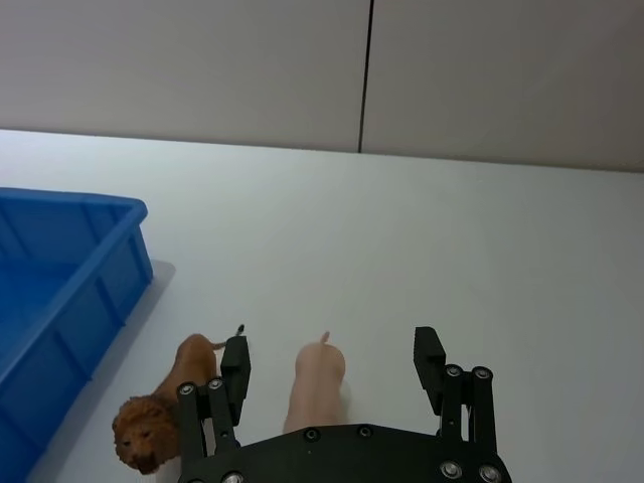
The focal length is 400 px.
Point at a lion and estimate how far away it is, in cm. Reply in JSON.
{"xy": [166, 408], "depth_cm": 18.3}
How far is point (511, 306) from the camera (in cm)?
32.8
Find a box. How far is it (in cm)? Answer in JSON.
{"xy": [60, 292], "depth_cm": 23.5}
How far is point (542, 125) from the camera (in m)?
0.501
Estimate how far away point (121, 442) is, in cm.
17.1
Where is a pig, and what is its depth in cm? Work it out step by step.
Position in the image: (314, 386)
Edge pixels: (293, 383), (342, 382)
Span in the image = sqrt((342 - 293)**2 + (383 - 382)**2) = 49 px
Real span ~ 2.9 cm
Distance from the camera = focal length * real span / span in the image = 400 * 2.9 / 49 = 23.7 cm
